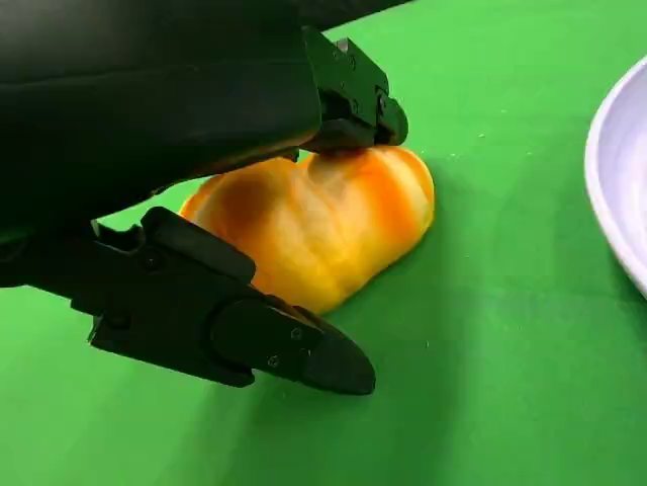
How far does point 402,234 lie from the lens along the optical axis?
144mm

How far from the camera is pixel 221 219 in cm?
12.9

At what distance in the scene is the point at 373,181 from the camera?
0.453ft

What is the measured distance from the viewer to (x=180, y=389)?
0.162m

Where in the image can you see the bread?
(324,217)

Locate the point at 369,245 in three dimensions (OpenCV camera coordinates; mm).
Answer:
(14, 0, 140)

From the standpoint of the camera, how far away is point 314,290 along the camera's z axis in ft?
0.445

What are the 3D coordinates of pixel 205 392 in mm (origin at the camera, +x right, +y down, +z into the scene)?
(-48, 58, 155)

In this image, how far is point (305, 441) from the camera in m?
0.122

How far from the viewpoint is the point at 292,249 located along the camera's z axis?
0.132 m

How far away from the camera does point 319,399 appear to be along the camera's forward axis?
131 mm
